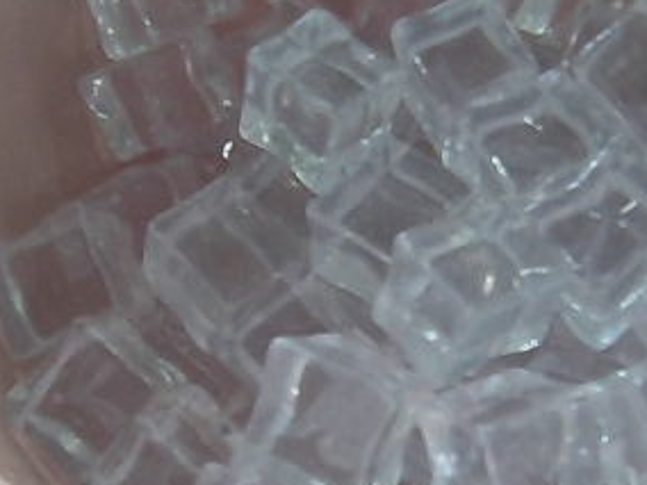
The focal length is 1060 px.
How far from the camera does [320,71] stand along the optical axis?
20.8cm

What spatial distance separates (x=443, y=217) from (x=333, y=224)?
0.020 m

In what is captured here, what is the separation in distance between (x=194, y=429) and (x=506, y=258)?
0.061 metres

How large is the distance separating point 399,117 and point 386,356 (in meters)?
0.051

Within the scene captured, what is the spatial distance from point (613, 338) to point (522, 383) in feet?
0.067

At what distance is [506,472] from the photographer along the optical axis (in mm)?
164

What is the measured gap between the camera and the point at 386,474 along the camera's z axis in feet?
0.550

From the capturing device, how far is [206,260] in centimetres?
19.9

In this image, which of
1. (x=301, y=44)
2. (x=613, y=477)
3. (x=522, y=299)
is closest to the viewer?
(x=613, y=477)

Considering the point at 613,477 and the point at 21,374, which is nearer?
the point at 613,477

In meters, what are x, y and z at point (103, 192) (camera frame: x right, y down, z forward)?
(-0.044, -0.010, 0.215)

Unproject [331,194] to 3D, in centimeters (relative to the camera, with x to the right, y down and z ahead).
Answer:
(0.1, -0.9, 20.0)

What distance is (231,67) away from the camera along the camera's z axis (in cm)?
22.7

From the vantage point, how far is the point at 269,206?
20.3 cm

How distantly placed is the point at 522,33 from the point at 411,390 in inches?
3.42

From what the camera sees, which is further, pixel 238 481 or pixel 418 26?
pixel 418 26

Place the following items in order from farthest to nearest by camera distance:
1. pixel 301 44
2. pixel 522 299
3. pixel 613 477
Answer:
pixel 301 44, pixel 522 299, pixel 613 477

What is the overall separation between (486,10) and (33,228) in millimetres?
98

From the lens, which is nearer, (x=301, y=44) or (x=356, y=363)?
(x=356, y=363)

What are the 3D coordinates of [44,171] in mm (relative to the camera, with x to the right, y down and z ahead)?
(-56, -14, 211)

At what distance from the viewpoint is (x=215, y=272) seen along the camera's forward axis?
0.198m

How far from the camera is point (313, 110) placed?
205 millimetres

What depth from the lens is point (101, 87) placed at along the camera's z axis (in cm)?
21.8
